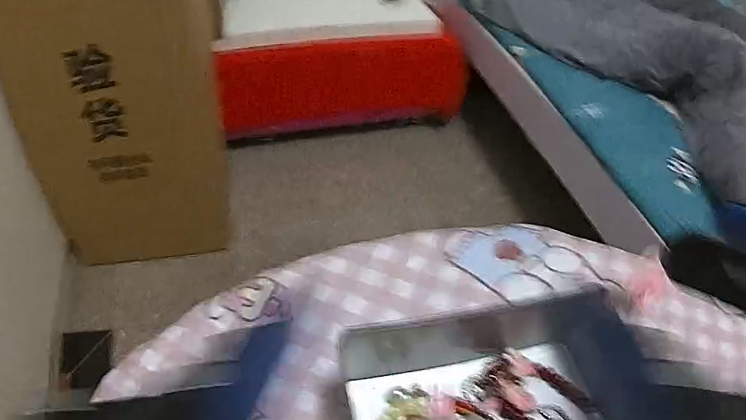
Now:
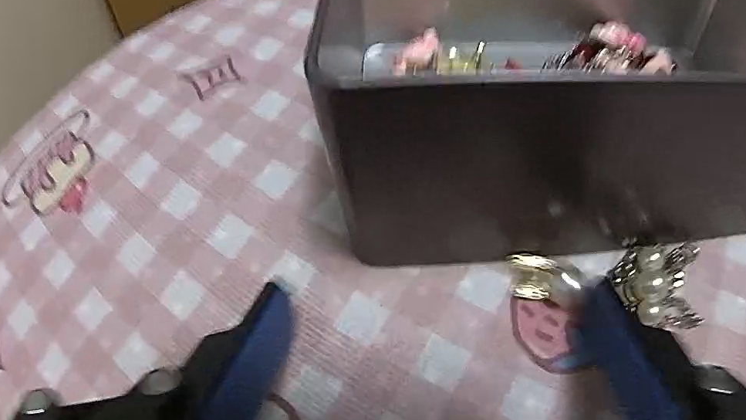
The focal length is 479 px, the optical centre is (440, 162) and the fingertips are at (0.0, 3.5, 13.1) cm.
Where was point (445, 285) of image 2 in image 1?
out of view
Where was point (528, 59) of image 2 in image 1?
[451, 380]
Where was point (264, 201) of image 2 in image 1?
out of view
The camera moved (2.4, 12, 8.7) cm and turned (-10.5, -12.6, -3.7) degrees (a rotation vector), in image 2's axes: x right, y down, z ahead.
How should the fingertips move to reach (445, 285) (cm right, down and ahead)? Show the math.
Match in image 1: out of view, so can't triangulate
Estimated depth ~ 12.6 cm
Right of the camera = (x - centre x) * depth / focal length = (445 - 440) * 12.6 / 479 = 0.1 cm
Down from the camera = (y - centre y) * depth / focal length = (285 - 162) * 12.6 / 479 = 3.2 cm
Offset = (right, down, depth) - fingertips = (0.1, 3.2, 12.6) - (0.0, 3.5, 13.1) = (0.1, -0.3, -0.5) cm
Would the fingertips close on that exact spot? yes
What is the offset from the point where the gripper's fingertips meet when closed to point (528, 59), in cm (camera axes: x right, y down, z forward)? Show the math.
Match in image 1: (451, 380)
Lens distortion: too large to triangulate
Estimated depth ~ 17.8 cm
Right of the camera = (x - centre x) * depth / focal length = (528 - 440) * 17.8 / 479 = 3.3 cm
Down from the camera = (y - centre y) * depth / focal length = (59 - 162) * 17.8 / 479 = -3.8 cm
Offset = (right, down, depth) - fingertips = (3.3, -3.8, 17.8) - (0.0, 3.5, 13.1) = (3.3, -7.3, 4.7) cm
Would the fingertips close on that exact spot? no
